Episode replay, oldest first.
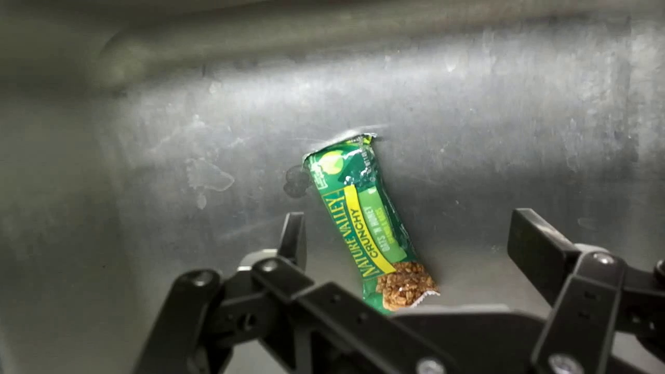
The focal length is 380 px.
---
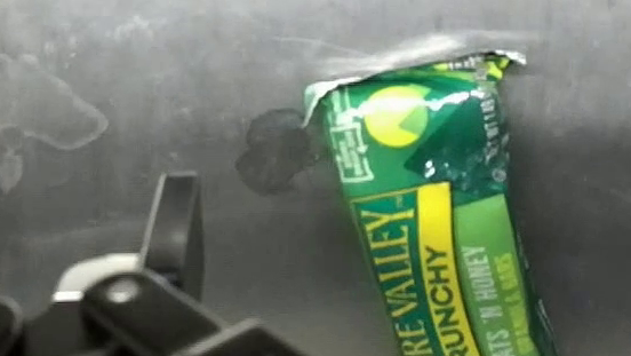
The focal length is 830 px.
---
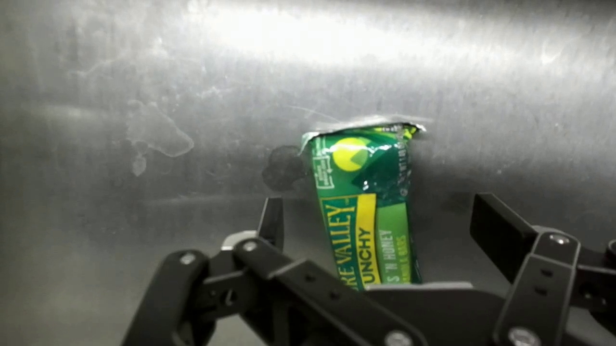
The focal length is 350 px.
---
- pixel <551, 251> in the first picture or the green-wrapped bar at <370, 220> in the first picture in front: pixel <551, 251> in the first picture
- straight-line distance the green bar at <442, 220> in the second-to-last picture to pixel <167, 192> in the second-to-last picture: 3.0 inches
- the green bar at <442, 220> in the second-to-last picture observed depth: 7.8 inches
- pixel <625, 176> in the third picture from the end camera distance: 9.4 inches
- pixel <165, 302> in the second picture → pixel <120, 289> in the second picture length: 0.3 inches
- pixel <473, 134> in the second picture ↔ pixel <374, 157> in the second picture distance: 0.9 inches
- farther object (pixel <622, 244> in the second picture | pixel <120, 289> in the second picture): pixel <622, 244> in the second picture
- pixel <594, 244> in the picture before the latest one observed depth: 8.9 inches
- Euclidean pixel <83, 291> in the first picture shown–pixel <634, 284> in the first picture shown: 10.5 inches
